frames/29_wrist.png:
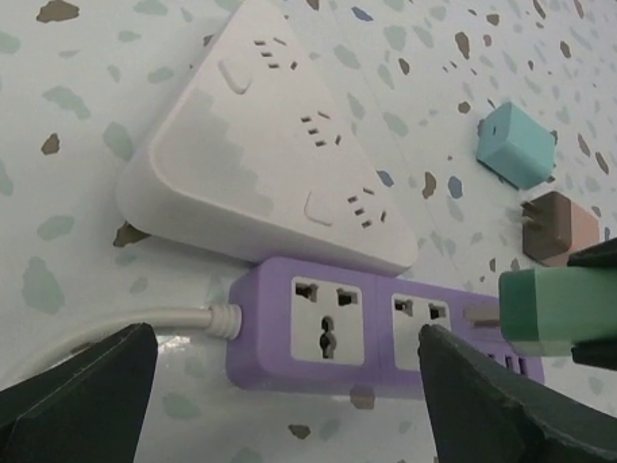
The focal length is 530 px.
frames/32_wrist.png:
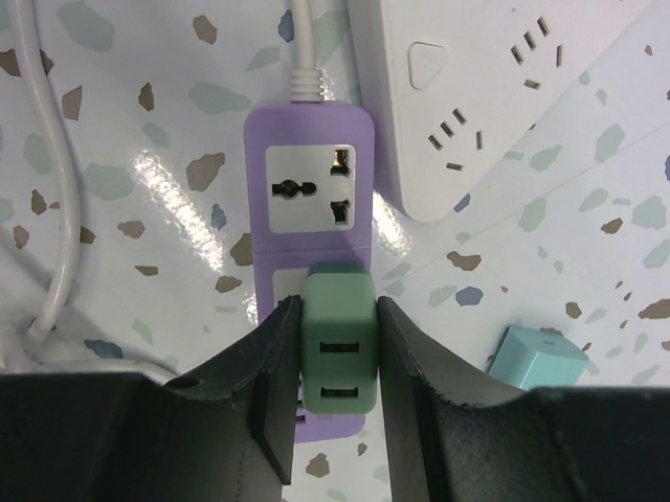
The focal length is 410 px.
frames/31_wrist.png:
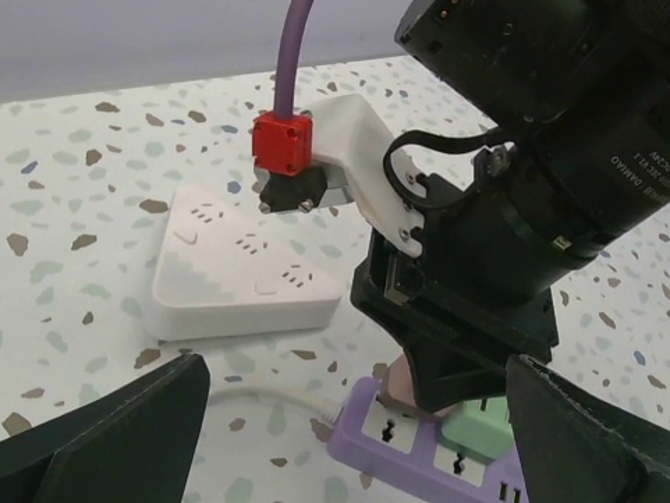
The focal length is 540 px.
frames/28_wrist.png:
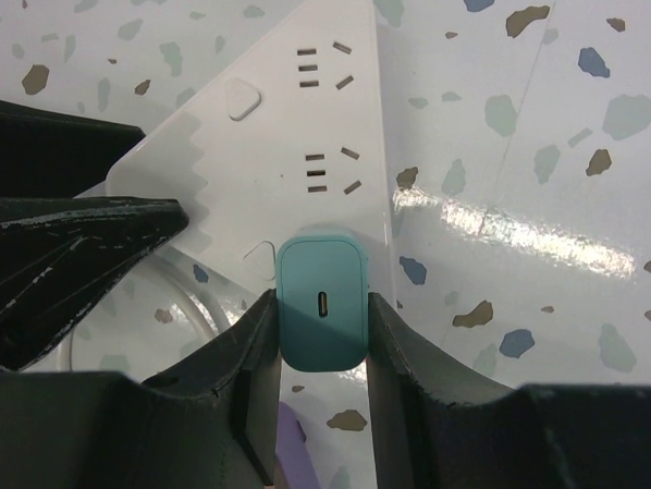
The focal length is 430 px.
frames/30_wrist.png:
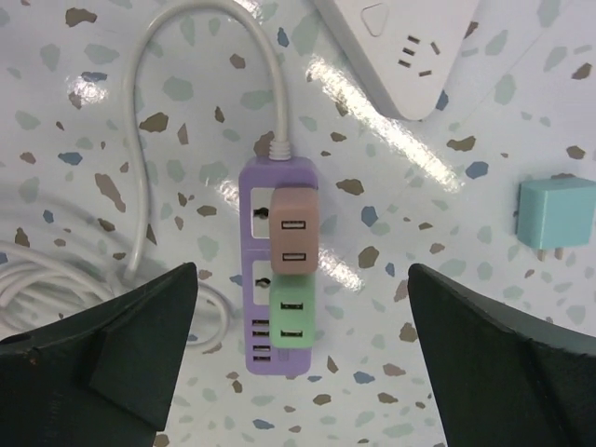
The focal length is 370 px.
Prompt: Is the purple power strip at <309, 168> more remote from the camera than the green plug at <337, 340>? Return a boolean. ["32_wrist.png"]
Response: true

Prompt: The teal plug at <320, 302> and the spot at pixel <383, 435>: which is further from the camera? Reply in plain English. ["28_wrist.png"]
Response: The teal plug at <320, 302> lies farther out.

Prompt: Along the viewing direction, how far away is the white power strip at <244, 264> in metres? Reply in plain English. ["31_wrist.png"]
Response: Looks like 0.383 m.

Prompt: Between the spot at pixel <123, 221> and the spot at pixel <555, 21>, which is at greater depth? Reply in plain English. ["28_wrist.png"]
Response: It would be the spot at pixel <555, 21>.

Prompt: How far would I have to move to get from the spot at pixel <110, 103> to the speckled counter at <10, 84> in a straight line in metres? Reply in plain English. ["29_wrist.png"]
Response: Roughly 0.039 m in a straight line.

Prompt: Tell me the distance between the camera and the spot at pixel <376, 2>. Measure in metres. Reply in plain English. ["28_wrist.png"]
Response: About 0.200 m from the camera.

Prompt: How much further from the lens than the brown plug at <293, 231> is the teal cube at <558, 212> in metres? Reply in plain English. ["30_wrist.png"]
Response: The teal cube at <558, 212> sits 0.049 m further back.

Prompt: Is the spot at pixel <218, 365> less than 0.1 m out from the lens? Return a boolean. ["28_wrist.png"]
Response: true

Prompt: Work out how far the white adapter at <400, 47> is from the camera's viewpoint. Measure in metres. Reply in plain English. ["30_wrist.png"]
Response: About 0.197 m.

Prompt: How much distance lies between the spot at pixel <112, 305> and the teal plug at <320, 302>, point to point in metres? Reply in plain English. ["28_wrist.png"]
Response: Roughly 0.157 m.

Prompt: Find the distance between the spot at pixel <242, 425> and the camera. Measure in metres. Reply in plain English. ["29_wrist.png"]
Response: 0.210 m, roughly.

